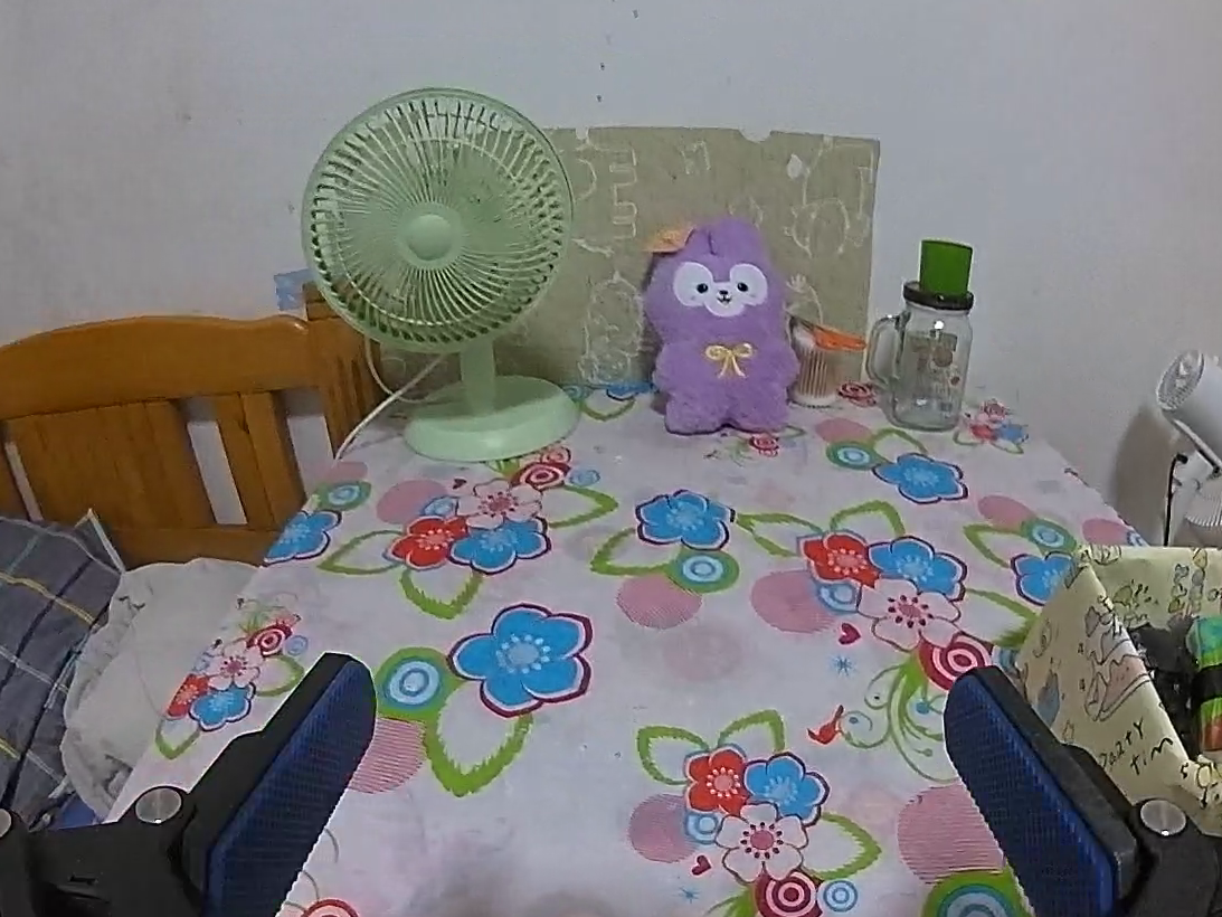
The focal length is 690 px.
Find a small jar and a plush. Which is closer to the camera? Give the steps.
Small jar: at (814, 370), depth ≈ 71.3 cm
Plush: at (722, 341), depth ≈ 64.8 cm
Depths: 64.8 < 71.3
Closer: plush
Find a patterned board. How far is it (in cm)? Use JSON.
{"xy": [737, 221], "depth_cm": 70.9}
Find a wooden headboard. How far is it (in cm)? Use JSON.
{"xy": [125, 418], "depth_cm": 73.3}
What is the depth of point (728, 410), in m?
0.660
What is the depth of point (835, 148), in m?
0.685
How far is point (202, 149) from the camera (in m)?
0.624
